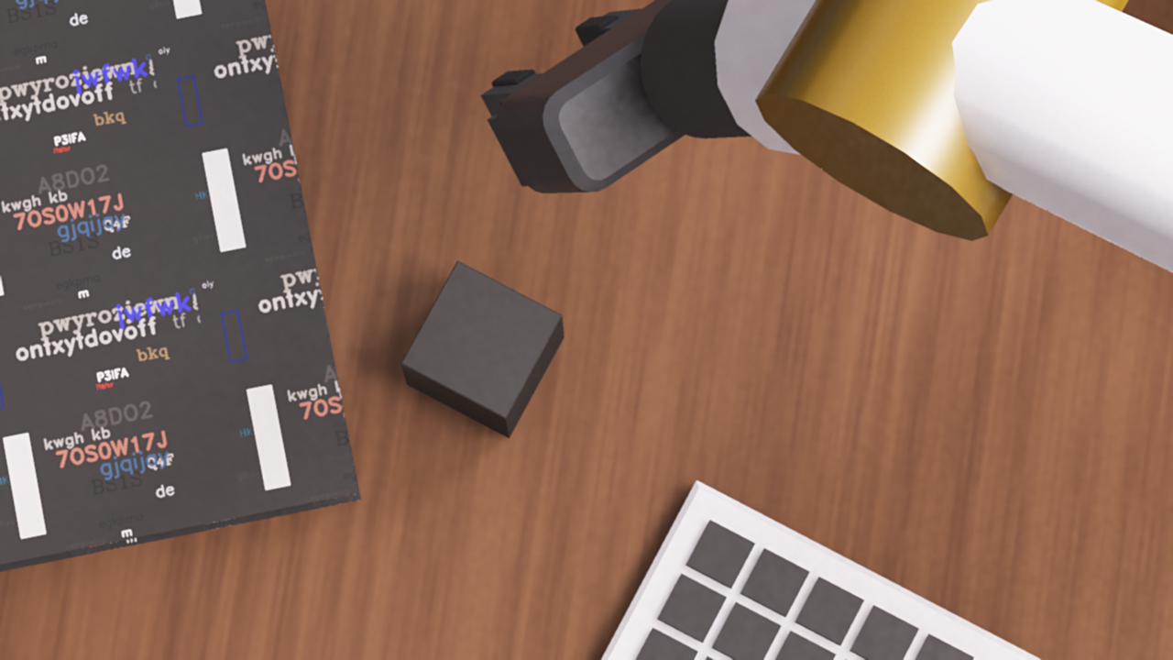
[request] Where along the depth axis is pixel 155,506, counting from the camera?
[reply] 1.38 meters
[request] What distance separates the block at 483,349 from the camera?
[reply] 1.37 meters
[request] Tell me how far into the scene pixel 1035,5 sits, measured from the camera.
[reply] 1.08 meters
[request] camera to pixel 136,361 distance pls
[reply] 1.39 meters
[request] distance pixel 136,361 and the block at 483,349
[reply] 0.11 meters
